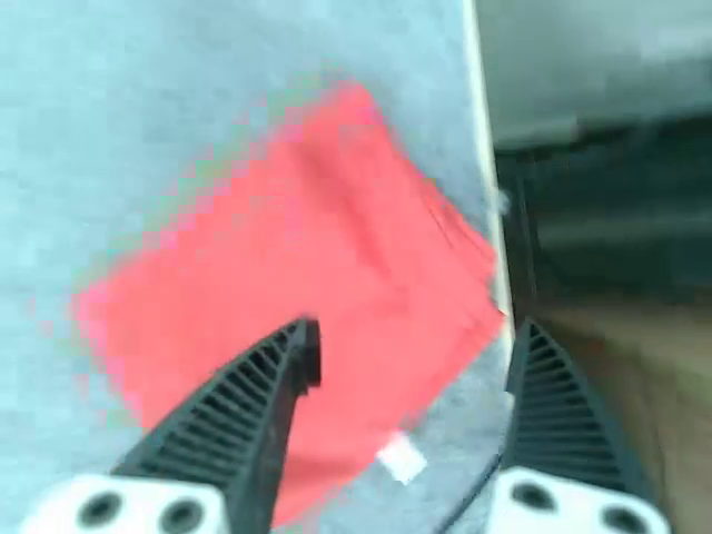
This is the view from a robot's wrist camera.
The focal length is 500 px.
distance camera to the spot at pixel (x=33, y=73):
24.4 cm
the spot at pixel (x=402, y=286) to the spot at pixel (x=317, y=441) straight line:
8.2 cm
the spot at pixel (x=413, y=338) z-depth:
23.2 cm
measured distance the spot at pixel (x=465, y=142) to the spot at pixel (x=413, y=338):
9.1 cm
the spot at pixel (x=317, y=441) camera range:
23.6 cm
